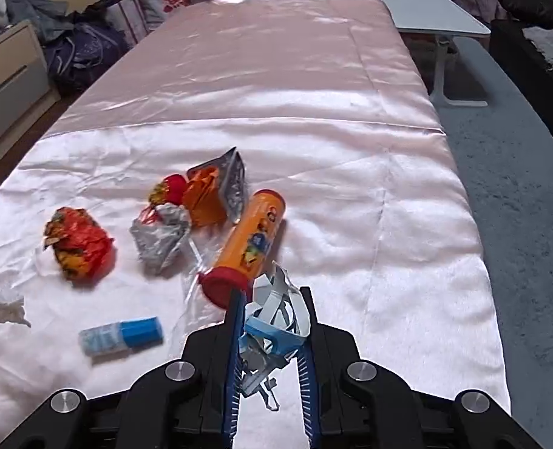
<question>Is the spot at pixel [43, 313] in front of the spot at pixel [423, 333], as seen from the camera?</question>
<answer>No.</answer>
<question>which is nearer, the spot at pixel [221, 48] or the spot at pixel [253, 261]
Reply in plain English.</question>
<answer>Weighing the spot at pixel [221, 48] against the spot at pixel [253, 261] for camera distance, the nearer is the spot at pixel [253, 261].</answer>
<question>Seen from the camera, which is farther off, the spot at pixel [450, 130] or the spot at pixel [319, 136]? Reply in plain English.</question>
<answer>Out of the spot at pixel [450, 130] and the spot at pixel [319, 136], the one further from the camera is the spot at pixel [450, 130].</answer>
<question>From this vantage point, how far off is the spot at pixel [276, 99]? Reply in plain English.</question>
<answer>The photo places the spot at pixel [276, 99] at a depth of 16.6 inches.</answer>
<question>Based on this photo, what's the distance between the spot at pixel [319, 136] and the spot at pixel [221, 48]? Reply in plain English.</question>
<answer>The distance of the spot at pixel [319, 136] from the spot at pixel [221, 48] is about 13.3 inches.</answer>
